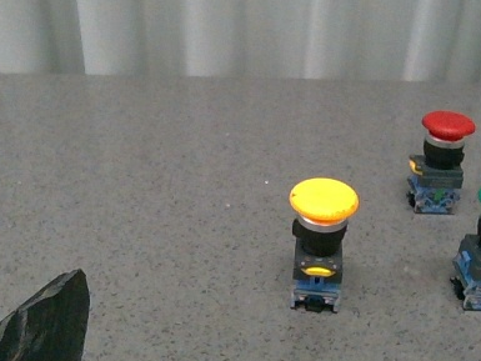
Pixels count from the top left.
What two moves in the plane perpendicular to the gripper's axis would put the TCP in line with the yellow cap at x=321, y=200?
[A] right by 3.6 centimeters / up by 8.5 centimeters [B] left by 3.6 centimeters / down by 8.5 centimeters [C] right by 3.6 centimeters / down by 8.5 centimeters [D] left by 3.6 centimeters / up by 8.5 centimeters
C
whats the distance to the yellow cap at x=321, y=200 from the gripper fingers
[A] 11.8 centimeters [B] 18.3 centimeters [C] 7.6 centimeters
B
